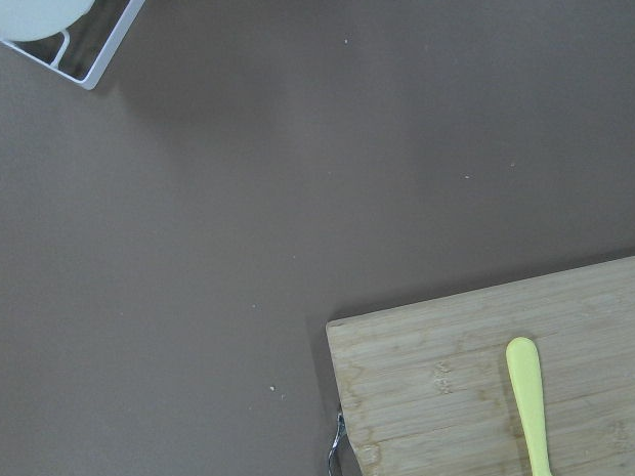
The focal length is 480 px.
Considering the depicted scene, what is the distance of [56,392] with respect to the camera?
0.334 m

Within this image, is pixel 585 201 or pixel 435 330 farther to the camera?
pixel 585 201

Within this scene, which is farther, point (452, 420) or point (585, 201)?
point (585, 201)

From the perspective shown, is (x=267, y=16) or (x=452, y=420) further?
(x=267, y=16)

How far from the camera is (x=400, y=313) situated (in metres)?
0.330

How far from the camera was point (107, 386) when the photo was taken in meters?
0.336

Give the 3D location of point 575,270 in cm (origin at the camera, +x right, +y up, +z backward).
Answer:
(18.3, -2.3, -33.7)

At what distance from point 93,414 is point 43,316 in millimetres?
77

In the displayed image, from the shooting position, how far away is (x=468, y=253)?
349 mm

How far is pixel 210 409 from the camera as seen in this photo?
0.337 metres

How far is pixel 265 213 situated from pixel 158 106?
10.9 cm

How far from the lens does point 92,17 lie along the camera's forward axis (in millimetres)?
343

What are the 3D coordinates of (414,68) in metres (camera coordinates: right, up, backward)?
(0.072, 0.126, -0.354)

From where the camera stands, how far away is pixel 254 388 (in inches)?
13.34

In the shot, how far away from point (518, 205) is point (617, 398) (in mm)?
152

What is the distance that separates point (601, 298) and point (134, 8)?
39.3 cm

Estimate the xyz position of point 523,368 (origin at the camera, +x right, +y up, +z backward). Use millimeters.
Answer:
(141, -89, -324)

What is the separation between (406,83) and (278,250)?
6.12 inches

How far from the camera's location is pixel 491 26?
357mm

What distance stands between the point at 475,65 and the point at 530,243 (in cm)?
13.9

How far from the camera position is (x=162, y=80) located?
0.347m
